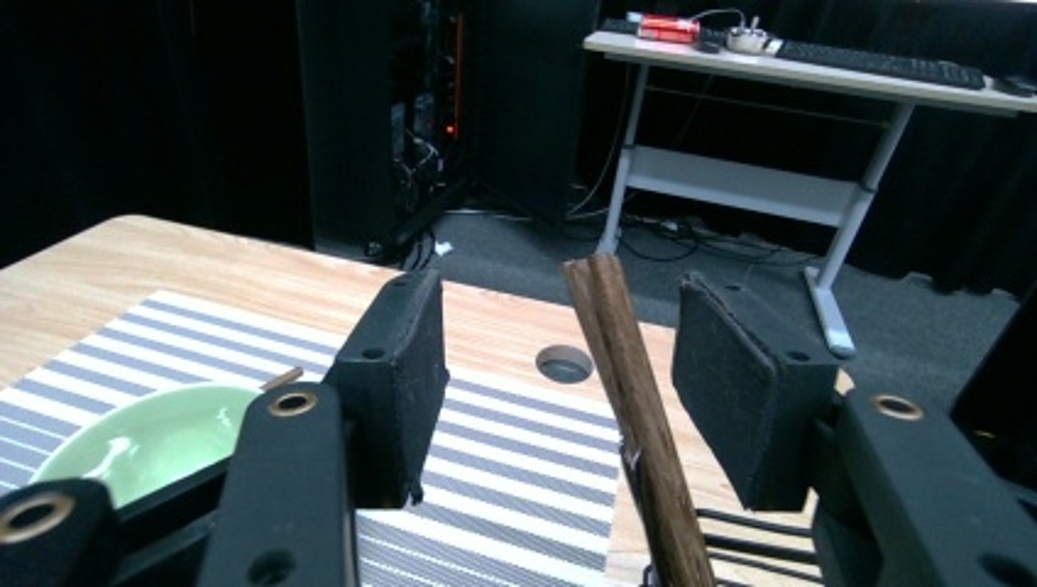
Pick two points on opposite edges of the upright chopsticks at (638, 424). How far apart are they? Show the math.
Physical size: about 1.7 cm
Opposite edges: (619, 430), (666, 416)
Apparent size = sqrt((666 - 619)^2 + (430 - 416)^2) = 49 px
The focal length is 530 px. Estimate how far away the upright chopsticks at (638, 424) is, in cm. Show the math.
Depth = focal length * physical size / apparent size = 530 * 1.7 / 49 = 18.4 cm
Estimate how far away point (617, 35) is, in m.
1.369
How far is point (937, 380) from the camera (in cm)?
145.7
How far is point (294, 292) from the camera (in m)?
0.516
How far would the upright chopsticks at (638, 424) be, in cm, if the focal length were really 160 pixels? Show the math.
Depth = focal length * physical size / apparent size = 160 * 1.7 / 49 = 5.6 cm
